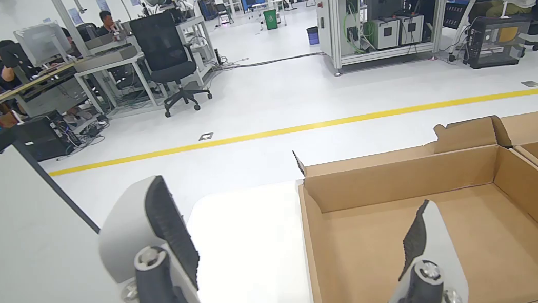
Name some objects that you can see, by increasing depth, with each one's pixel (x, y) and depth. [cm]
- black computer tower: [491, 41]; 235.4 cm
- black computer tower: [46, 136]; 247.9 cm
- black office chair: [168, 60]; 276.4 cm
- silver computer monitor: [43, 42]; 279.3 cm
- blue bin: [312, 32]; 393.3 cm
- green trash bin: [270, 16]; 534.8 cm

